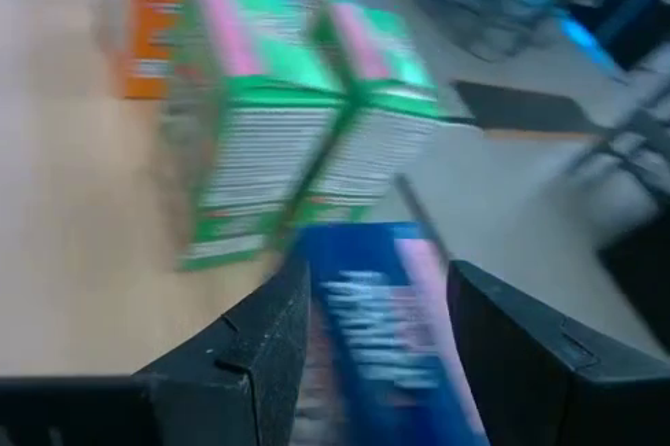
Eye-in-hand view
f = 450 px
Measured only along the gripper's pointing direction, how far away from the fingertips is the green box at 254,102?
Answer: approx. 5.4 cm
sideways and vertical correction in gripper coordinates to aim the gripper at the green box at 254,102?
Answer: left 4.1 cm, up 3.7 cm
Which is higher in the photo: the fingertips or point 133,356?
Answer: the fingertips
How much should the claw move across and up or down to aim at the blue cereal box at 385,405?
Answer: left 0.2 cm, down 2.0 cm
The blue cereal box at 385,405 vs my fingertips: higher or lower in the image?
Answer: lower
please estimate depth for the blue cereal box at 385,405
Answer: approx. 9.9 cm
